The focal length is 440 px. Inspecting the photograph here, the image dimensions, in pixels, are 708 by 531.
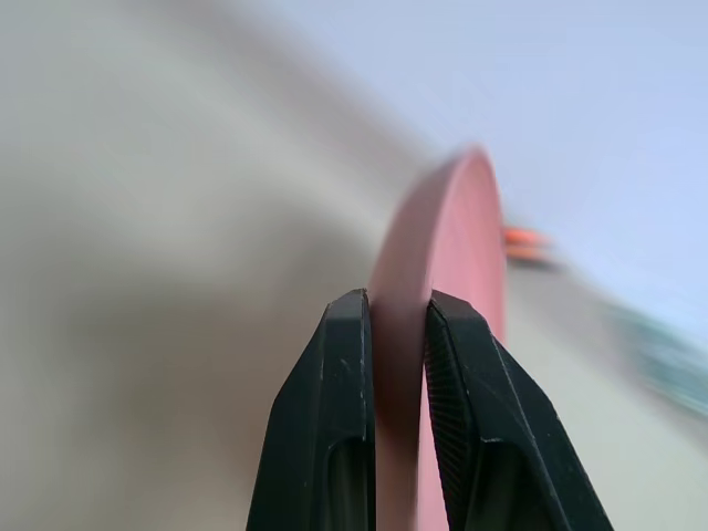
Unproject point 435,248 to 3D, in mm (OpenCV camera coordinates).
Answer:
(17, -4, 94)

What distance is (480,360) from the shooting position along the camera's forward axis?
69mm

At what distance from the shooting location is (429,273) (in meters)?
0.09

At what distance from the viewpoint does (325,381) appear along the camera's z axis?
0.216 feet

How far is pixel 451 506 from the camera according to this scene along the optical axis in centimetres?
6.9

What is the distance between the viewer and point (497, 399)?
6.3cm

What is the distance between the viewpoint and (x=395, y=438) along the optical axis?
78 mm

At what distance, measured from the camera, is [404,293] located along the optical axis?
0.09 m

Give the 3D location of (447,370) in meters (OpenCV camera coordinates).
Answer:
(0.015, 0.017, 0.071)

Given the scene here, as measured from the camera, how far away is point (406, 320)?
0.09 meters

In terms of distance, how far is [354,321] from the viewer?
0.08 meters

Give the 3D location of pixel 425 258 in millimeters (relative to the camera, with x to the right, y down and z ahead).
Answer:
(15, -2, 92)
